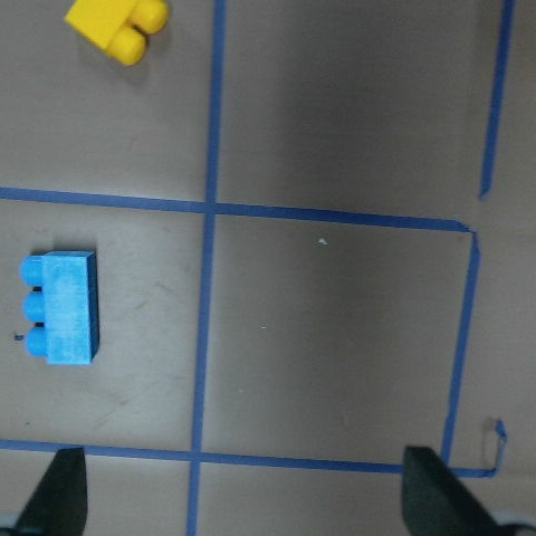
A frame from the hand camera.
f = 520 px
Operator: Pushing a blind up over this picture from the bottom, which disappears first: the blue brick located at x=65, y=307 or the yellow brick located at x=121, y=22?
a: the blue brick
b: the yellow brick
Robot: a
Operator: Going to the yellow brick located at x=121, y=22 and then back again, does the gripper move rightward first, in the camera's view?
a: no
b: yes
Robot: a
Operator: Does the yellow brick located at x=121, y=22 fall inside the left half of the frame?
a: no
b: yes
Robot: b
Operator: Suppose a toy car drives from the blue brick located at x=65, y=307 straight to the photo's right side. Does it have to cross the middle of the photo?
a: yes
b: no
Robot: a
